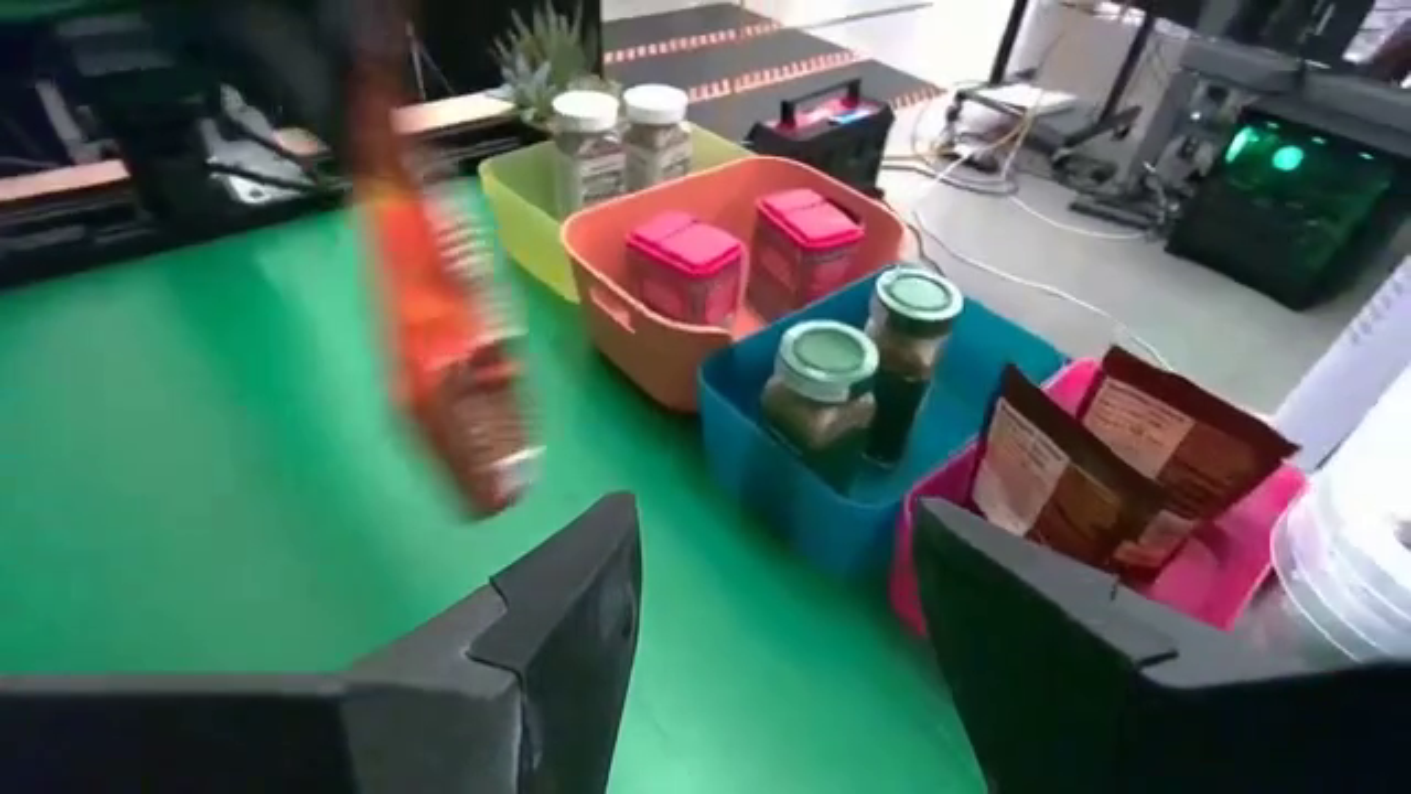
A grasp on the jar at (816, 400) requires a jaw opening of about 52 millimetres.
